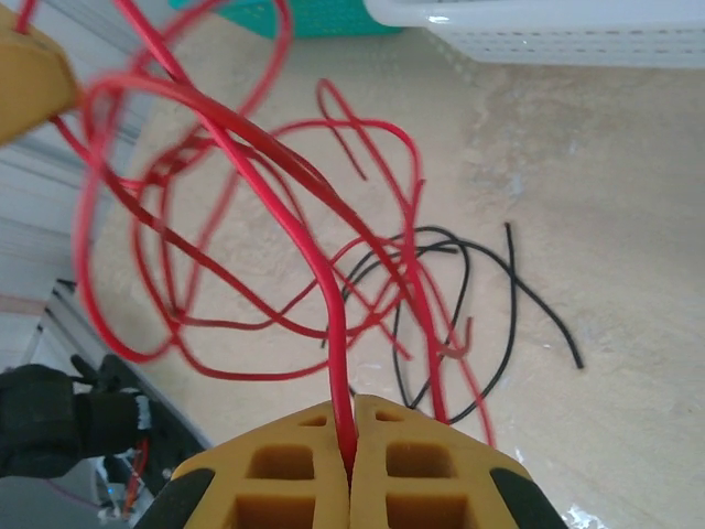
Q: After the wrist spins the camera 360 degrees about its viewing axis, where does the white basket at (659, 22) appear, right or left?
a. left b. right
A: b
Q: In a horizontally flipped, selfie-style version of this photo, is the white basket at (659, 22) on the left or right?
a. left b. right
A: a
